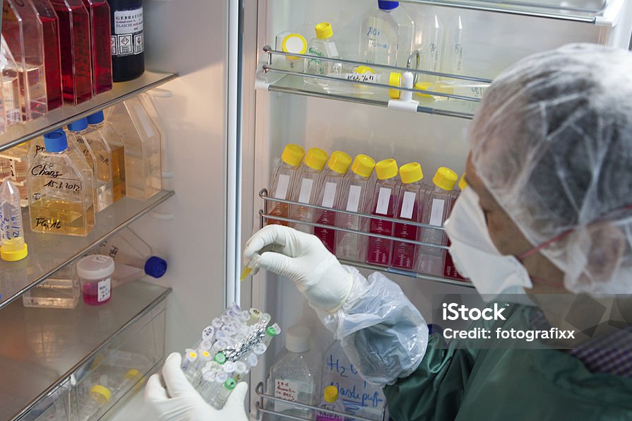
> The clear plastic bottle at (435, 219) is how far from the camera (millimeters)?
1466
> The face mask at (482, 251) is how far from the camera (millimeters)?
1176
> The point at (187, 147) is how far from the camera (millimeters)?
1557
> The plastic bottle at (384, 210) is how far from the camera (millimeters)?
1481
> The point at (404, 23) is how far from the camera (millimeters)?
1462
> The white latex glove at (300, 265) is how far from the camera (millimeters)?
1375
